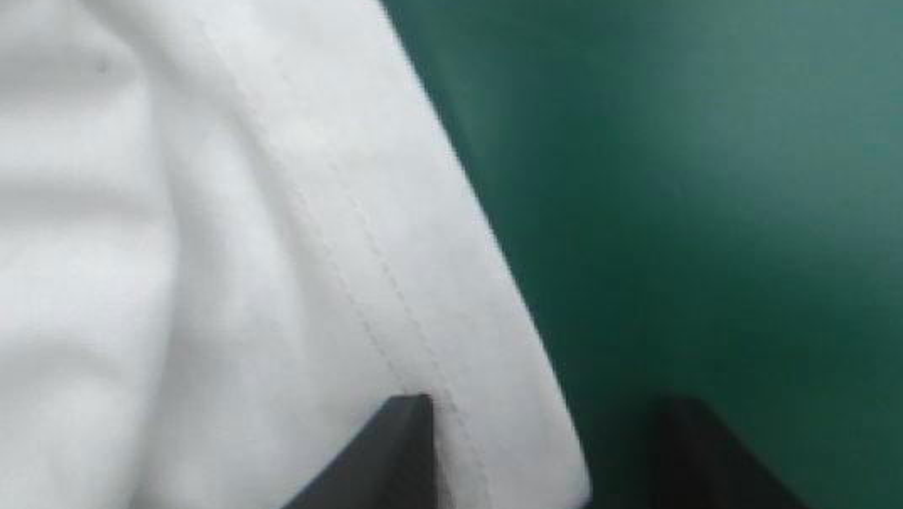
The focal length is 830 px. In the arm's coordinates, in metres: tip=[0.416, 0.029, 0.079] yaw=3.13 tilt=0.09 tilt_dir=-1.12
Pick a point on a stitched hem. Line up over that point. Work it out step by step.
Stitched hem: at (489, 428)
Spot straight below the gripper: (546, 458)
Offset right in the picture ≈ -0.008 m
Offset up in the picture ≈ 0.007 m
Picture right, in the arm's axes = (cos(yaw), sin(yaw)) = (cos(3.13), sin(3.13)) = (-1.000, 0.012)
Picture up, in the arm's axes = (-sin(yaw), cos(yaw)) = (-0.012, -1.000)
Move = offset right × picture right + offset up × picture up = -0.008 × (-1.000, 0.012) + 0.007 × (-0.012, -1.000) = (0.008, -0.007) m
Target = tip + move = (0.416, 0.029) + (0.008, -0.007) = (0.424, 0.022) m
Distance to move = √(0.008² + (-0.007)²) = 0.011 m
Lined up already (within 0.02 m)? 0.011 < 0.02, so yes
